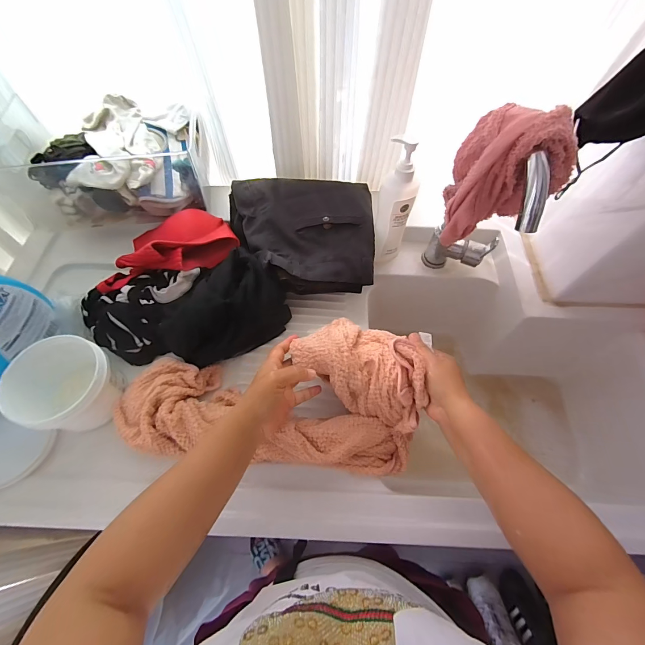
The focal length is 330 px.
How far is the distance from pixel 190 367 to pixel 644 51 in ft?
2.27

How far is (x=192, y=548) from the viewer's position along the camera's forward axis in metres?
0.34

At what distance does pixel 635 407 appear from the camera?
0.57 metres

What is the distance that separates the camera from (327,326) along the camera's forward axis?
1.659ft

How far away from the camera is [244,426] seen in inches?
14.66

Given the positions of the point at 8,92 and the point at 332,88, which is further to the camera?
the point at 8,92

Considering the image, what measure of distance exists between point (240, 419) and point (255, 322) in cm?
19.0

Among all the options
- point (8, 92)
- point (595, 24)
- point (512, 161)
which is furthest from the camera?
point (8, 92)

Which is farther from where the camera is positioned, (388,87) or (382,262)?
(382,262)

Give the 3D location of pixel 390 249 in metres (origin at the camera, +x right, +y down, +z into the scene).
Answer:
(0.132, -0.141, 0.630)

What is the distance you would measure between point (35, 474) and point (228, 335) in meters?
0.36

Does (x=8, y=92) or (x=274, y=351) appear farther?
(x=8, y=92)

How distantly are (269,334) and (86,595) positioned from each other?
379 mm

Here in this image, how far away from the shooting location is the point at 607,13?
42.7cm

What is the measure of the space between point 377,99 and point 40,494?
0.82 meters

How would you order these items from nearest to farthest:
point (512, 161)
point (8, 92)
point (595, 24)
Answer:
point (512, 161) < point (595, 24) < point (8, 92)

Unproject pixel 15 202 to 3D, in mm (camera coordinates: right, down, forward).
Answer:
(-588, -230, 627)

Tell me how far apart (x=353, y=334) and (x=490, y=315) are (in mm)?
351

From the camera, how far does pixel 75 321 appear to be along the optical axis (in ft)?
1.82

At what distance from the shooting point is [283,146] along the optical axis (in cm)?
59.9

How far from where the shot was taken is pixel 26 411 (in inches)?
18.75

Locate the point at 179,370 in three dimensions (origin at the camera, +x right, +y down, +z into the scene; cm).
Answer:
(-22.6, 7.6, 51.7)

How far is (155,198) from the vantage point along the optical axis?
24.00 inches
